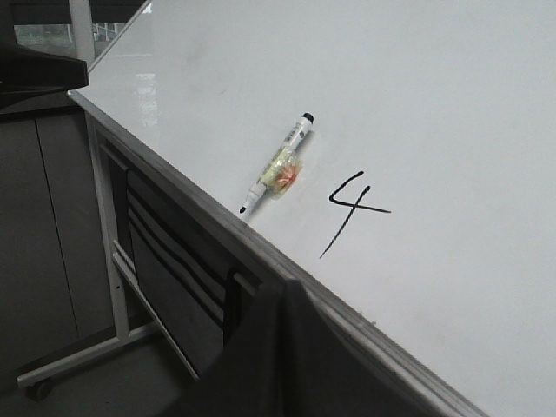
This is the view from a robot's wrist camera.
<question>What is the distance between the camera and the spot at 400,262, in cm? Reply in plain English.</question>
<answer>The spot at 400,262 sits 34.9 centimeters from the camera.</answer>
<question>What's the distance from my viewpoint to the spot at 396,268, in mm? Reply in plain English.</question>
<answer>Seen from the camera, the spot at 396,268 lies at a depth of 348 millimeters.</answer>
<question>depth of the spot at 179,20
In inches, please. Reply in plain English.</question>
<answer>From where the picture was taken, the spot at 179,20 is about 30.5 inches away.</answer>
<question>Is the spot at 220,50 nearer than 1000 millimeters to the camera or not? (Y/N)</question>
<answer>Y.</answer>
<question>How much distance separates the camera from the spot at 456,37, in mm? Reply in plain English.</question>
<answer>The distance between the lens and the spot at 456,37 is 427 millimeters.</answer>
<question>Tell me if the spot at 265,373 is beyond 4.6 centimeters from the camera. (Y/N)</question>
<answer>Y.</answer>
